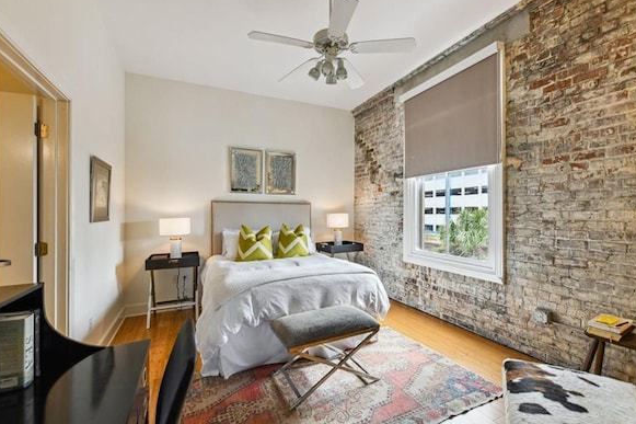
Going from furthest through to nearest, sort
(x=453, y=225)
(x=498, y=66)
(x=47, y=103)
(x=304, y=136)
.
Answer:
(x=304, y=136) → (x=453, y=225) → (x=498, y=66) → (x=47, y=103)

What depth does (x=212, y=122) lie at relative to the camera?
415 cm

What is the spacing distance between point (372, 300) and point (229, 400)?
4.55 ft

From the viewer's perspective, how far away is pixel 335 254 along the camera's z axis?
189 inches

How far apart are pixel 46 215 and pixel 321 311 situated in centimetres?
191

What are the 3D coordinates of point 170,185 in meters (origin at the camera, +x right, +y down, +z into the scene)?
(-1.94, -0.34, 3.93)

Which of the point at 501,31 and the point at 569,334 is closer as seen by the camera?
the point at 569,334

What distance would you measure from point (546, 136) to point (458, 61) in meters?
1.28

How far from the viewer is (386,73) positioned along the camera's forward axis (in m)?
3.73

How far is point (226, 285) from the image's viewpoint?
2.33m

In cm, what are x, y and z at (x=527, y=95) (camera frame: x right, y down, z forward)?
(178, -98, 247)

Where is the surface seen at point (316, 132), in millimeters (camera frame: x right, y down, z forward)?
(-10, -1292, 4799)

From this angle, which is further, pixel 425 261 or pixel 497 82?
pixel 425 261

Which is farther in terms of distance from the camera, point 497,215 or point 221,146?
point 221,146

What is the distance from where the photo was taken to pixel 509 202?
259 cm

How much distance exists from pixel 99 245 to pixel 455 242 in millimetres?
3559

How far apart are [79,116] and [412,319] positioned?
12.0 feet

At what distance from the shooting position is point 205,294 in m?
2.70

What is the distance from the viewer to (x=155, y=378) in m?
2.22

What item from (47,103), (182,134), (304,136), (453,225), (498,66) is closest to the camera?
(47,103)

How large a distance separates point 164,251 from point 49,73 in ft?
8.48

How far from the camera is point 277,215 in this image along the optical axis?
439cm

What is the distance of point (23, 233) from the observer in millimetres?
1863
